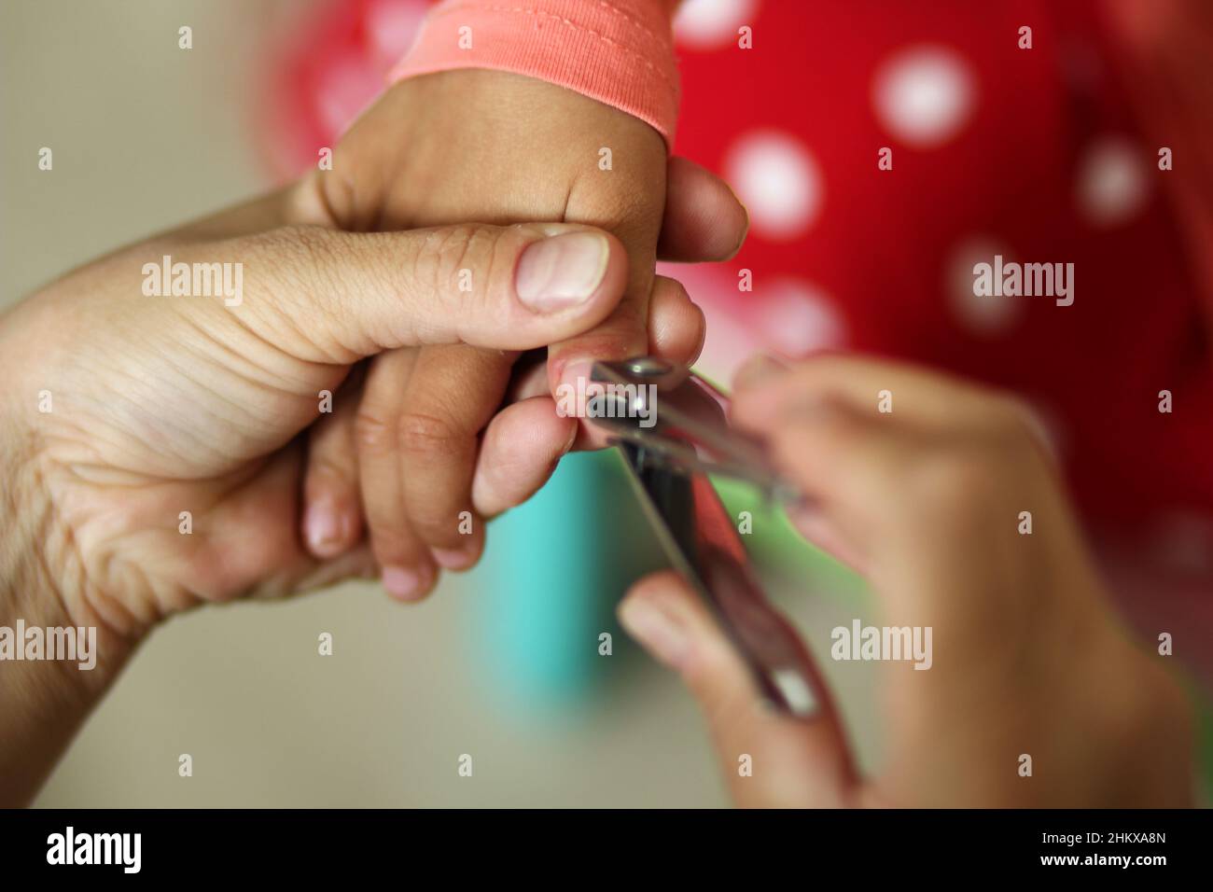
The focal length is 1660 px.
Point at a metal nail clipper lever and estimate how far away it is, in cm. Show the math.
Position in the image: (702, 512)
Edge pixels: (631, 359), (803, 717)
Size in pixels = √((803 - 631)² + (717 - 359)²) = 397 px
True size ≈ 5.3 cm
Depth = focal length × true size / size in pixels = 1660 × 5.3 / 397 = 22.2 cm
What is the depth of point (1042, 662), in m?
0.208
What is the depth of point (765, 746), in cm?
20.9
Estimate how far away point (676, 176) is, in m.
0.267
